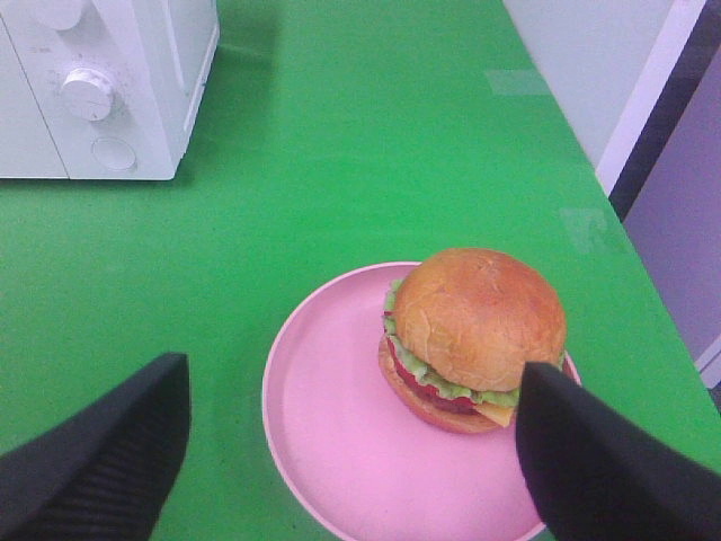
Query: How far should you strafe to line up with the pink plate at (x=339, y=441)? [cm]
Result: 1.0 centimeters left.
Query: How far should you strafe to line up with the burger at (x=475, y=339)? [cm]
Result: 6.9 centimeters right.
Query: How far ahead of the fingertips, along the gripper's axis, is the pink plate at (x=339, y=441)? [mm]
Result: 194 millimeters.
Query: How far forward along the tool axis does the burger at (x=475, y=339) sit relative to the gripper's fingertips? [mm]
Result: 180 millimeters.
